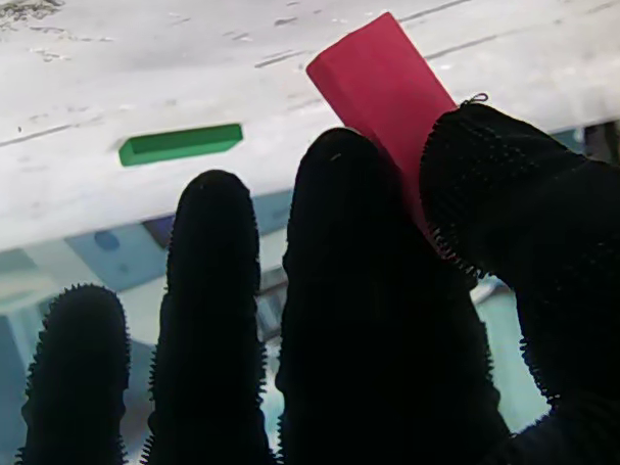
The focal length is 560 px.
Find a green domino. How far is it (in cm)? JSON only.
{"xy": [162, 146], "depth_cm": 19.5}
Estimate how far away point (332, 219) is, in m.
0.10
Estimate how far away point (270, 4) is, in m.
0.11
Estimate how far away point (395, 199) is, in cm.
10.3
